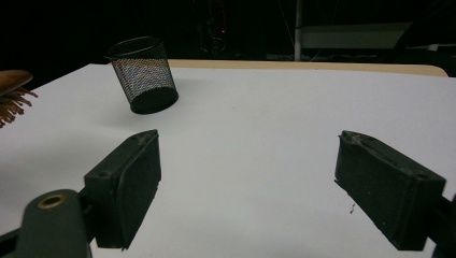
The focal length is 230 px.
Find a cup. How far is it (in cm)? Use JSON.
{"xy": [144, 75], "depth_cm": 33.7}
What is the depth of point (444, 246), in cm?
6.1
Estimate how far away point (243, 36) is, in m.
1.820
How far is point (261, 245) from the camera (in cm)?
17.8
